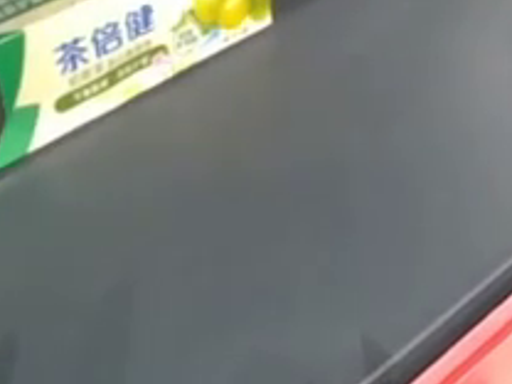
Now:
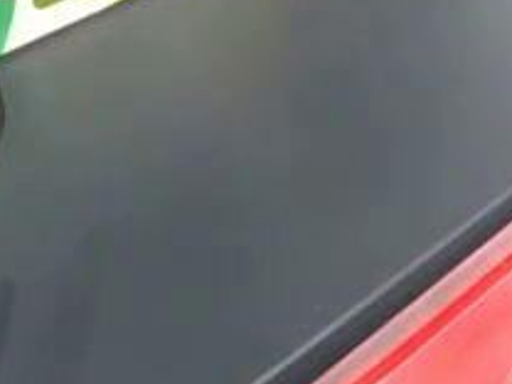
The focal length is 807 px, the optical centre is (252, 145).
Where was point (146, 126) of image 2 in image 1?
[158, 226]
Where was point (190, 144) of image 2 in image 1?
[197, 243]
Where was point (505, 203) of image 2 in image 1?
[473, 301]
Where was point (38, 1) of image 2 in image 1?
[59, 106]
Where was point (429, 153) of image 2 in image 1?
[407, 252]
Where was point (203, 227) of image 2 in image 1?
[208, 325]
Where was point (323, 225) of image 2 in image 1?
[313, 322]
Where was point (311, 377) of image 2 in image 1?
out of view
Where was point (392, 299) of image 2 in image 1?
out of view
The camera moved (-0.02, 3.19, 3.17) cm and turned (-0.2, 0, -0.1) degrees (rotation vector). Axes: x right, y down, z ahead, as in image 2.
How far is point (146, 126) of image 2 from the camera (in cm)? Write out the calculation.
Same point in image 1: (158, 226)
Lens distortion: small
Without the rotation = (158, 226) rotated by (0.2, 0, 0.1) degrees = (158, 223)
Shift in y = 223 - 126 = 97 px
Pixels from centre = 223 - 145 = 78 px
Depth = (focal length · move down - pixels from centre · move ahead) / shift = (807 · 3.19 - 78 · 3.17) / 97 = (2574.33 - 247.26) / 97 = 2327.07 / 97 = 24.0 cm
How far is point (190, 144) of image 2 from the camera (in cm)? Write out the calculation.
Same point in image 1: (197, 243)
Lens distortion: small
Without the rotation = (197, 243) rotated by (0.2, 0, 0.1) degrees = (197, 240)
Shift in y = 240 - 144 = 96 px
Pixels from centre = 240 - 145 = 95 px
Depth = (focal length · move down - pixels from centre · move ahead) / shift = (807 · 3.19 - 95 · 3.17) / 96 = (2574.33 - 301.15) / 96 = 2273.18 / 96 = 23.7 cm
